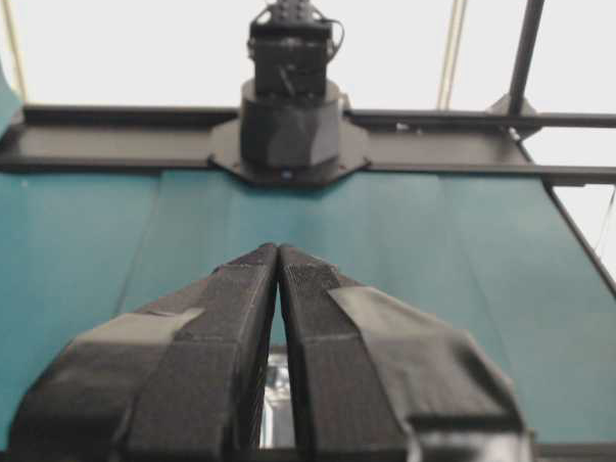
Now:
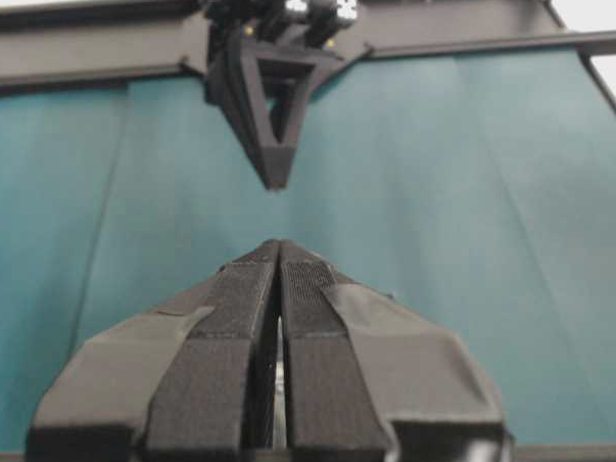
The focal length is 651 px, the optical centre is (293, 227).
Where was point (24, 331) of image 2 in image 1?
[57, 349]
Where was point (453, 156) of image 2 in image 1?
[431, 248]
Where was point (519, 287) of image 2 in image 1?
[479, 347]
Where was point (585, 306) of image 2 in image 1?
[533, 365]
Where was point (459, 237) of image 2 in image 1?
[432, 306]
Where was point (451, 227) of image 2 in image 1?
[425, 298]
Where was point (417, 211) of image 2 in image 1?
[398, 284]
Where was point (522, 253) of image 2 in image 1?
[484, 322]
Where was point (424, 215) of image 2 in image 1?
[404, 288]
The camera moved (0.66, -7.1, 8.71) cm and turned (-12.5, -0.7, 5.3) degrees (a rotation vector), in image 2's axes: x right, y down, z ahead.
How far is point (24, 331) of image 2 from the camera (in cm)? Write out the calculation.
Match in image 1: (57, 349)
Lens distortion: small
Without the rotation = (57, 349) rotated by (12.5, 0.7, -5.3) degrees = (76, 226)
Parallax in y = 226 - 331 = -105 px
Pixels from centre = 226 - 227 = -1 px
Depth = (focal length * move down - pixels from centre * move ahead) / parallax = (651 * (-7.1) - (-1) * 8.71) / (-105) = (-4622.1 - (-8.71)) / (-105) = -4613.39 / (-105) = 43.9 cm
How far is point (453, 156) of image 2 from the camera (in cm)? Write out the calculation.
Match in image 1: (431, 248)
Lens distortion: small
Without the rotation = (431, 248) rotated by (12.5, 0.7, -5.3) degrees = (437, 91)
Parallax in y = 91 - 156 = -65 px
Pixels from centre = 91 - 227 = -136 px
Depth = (focal length * move down - pixels from centre * move ahead) / parallax = (651 * (-7.1) - (-136) * 8.71) / (-65) = (-4622.1 - (-1184.56)) / (-65) = -3437.54 / (-65) = 52.9 cm
